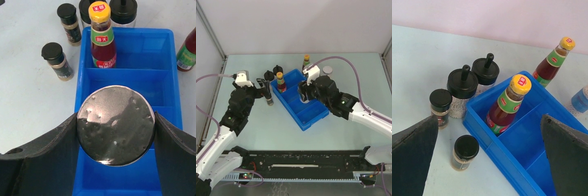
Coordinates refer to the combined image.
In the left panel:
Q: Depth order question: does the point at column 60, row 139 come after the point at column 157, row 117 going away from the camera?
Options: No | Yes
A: No
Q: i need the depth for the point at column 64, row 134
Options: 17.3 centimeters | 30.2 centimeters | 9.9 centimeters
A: 9.9 centimeters
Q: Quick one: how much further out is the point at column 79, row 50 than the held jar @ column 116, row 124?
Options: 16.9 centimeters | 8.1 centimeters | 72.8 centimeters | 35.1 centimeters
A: 35.1 centimeters
